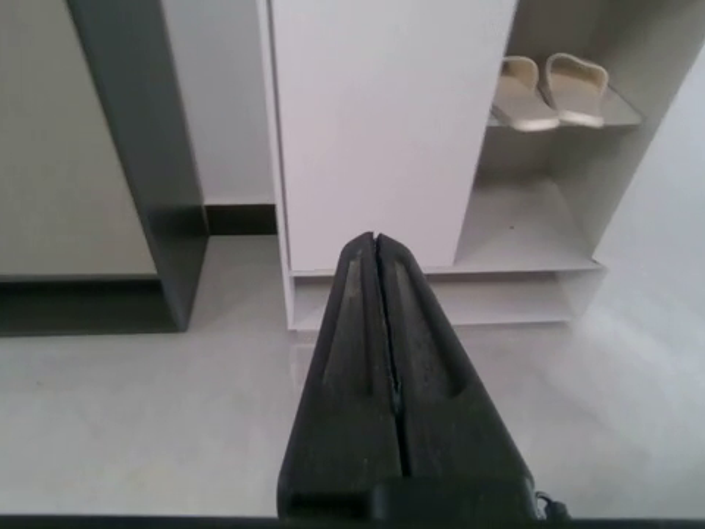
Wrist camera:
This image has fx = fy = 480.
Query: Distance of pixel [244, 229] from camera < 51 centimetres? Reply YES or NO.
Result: NO
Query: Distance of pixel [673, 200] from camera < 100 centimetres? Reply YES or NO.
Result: YES
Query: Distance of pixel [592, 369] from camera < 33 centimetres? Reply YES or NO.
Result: NO
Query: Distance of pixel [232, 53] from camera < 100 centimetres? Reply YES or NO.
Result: YES
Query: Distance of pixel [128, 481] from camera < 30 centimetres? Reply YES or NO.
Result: NO
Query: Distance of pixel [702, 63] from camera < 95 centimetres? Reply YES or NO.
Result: YES
